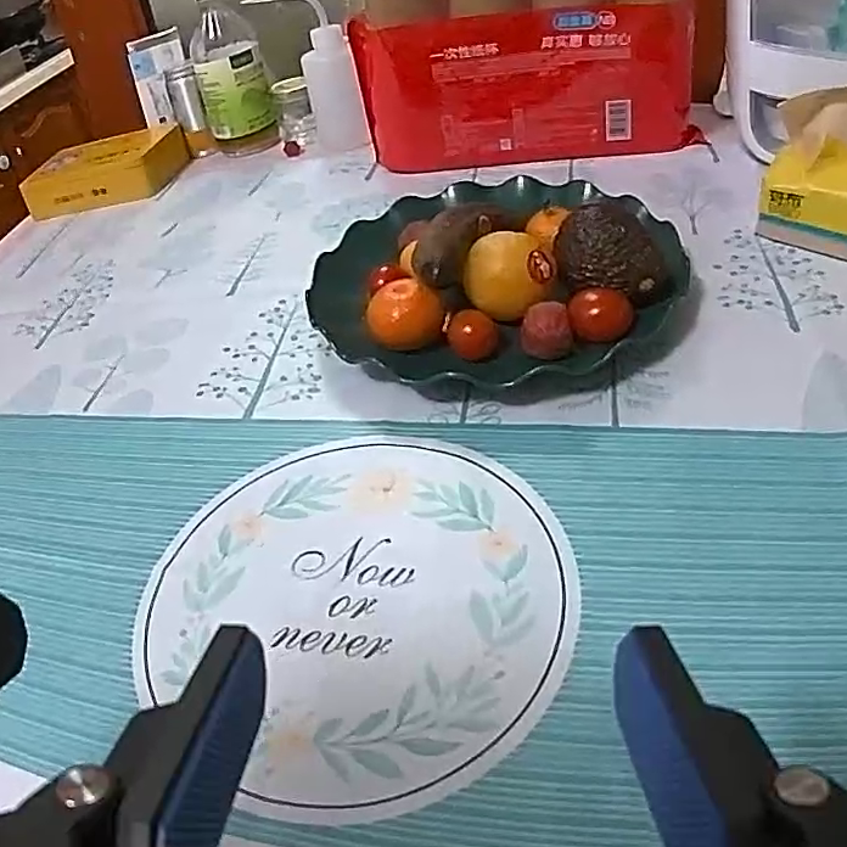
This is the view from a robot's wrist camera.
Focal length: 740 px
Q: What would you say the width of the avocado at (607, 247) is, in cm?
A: 6.5
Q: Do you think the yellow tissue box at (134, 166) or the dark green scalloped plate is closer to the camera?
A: dark green scalloped plate
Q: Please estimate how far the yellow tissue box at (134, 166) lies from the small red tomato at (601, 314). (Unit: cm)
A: 54.3
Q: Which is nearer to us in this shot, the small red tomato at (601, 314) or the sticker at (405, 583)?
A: sticker
